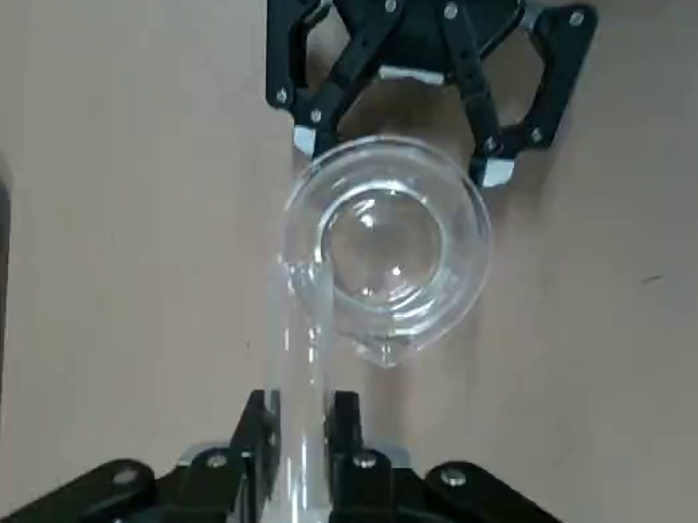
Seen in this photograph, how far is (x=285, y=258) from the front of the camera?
0.187m

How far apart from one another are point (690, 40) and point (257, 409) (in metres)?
0.290

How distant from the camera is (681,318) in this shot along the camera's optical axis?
276mm

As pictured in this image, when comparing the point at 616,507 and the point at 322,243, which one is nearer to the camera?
the point at 322,243

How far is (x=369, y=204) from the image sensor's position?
0.192 metres

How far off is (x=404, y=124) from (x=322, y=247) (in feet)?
0.400

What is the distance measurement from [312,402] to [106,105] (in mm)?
238

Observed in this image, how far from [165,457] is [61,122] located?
0.663 ft

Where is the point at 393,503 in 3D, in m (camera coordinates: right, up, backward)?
(0.008, -0.043, -0.093)

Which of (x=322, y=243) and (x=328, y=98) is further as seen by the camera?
(x=328, y=98)

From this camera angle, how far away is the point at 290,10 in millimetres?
230

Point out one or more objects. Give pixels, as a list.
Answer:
- beaker (387, 243)
- clear test tube (298, 362)

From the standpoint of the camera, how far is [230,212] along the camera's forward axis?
11.37 inches

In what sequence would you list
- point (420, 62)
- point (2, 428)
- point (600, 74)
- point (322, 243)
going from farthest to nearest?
point (2, 428), point (600, 74), point (420, 62), point (322, 243)

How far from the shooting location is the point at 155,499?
4.01 inches

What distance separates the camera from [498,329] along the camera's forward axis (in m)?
0.282

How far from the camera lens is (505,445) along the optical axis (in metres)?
0.283

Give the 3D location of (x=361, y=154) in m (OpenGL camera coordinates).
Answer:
(0.004, 0.038, -0.183)
